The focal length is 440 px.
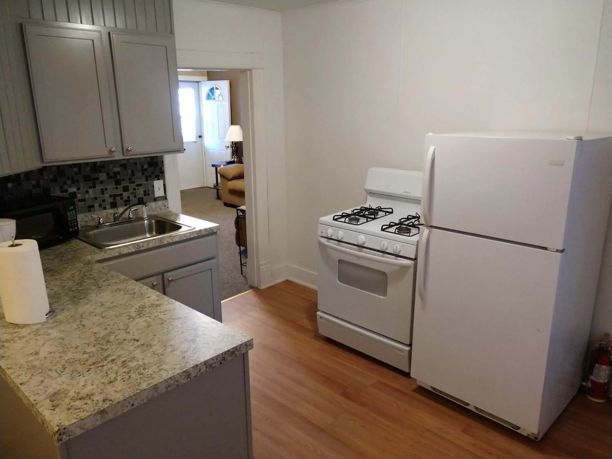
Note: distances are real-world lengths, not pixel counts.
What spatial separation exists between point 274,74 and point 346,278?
2.01m

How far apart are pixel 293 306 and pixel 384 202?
1.24m

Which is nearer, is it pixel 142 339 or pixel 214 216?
pixel 142 339

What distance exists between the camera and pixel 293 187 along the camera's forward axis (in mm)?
4113

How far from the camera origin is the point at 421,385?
2.66m

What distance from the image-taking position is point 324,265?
3100 millimetres

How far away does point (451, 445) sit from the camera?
2.25 m

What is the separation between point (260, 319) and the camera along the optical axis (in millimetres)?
3604

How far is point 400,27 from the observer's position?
10.1ft

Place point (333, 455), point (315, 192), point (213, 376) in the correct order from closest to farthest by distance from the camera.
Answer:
1. point (213, 376)
2. point (333, 455)
3. point (315, 192)

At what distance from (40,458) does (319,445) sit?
4.58ft

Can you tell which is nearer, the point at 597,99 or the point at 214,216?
the point at 597,99

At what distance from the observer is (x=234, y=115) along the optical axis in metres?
8.37

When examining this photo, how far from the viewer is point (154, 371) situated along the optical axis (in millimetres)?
1278

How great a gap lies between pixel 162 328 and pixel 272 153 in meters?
2.69

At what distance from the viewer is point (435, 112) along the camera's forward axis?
3018 mm

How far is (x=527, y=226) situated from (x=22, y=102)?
8.38 feet

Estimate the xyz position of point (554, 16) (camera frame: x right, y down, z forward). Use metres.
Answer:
(1.37, -1.17, 2.41)

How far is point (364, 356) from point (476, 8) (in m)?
2.37

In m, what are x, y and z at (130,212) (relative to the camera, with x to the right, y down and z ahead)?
(-1.23, -0.12, 3.06)

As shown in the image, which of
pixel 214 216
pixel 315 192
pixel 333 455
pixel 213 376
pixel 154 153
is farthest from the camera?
pixel 214 216

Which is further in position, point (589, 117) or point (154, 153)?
point (154, 153)

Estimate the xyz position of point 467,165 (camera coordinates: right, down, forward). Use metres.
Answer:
(0.81, -0.32, 2.20)
